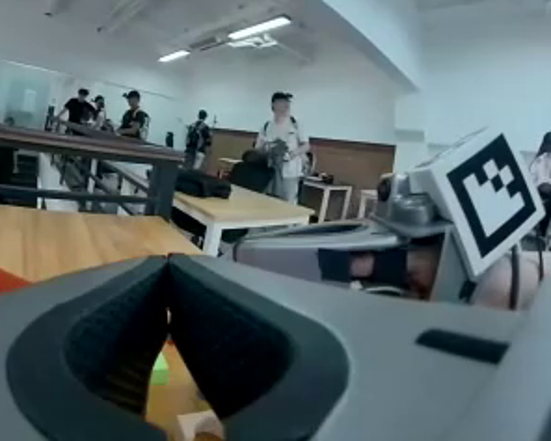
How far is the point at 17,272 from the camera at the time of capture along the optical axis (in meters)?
0.39

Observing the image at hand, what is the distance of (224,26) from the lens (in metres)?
3.90

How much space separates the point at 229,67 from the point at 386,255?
561.3 cm

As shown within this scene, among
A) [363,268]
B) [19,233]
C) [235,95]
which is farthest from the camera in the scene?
[235,95]

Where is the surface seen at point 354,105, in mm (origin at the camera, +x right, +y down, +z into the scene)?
(1307, -1686, 4296)

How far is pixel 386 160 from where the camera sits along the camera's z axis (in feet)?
13.71

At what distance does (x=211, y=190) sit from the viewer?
5.083 ft

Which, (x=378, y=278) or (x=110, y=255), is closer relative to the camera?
(x=378, y=278)

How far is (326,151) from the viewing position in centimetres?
461.0

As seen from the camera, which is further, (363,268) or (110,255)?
(110,255)

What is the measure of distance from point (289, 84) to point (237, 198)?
12.400ft

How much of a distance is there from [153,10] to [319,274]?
532.7cm

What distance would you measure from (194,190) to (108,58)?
4511 mm

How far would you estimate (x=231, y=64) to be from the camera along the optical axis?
4.88m

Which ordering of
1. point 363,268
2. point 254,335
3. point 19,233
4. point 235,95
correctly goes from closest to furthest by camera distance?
1. point 254,335
2. point 363,268
3. point 19,233
4. point 235,95

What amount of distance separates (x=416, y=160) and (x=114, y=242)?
3.98 meters

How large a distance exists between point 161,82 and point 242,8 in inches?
85.52

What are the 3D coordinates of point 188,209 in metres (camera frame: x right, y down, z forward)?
(-0.420, -0.043, 1.378)

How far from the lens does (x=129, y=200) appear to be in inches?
42.06

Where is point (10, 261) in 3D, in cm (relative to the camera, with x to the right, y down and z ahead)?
(-48.9, 12.5, 40.4)

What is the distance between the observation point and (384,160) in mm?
4197

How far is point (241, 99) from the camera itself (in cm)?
495.2
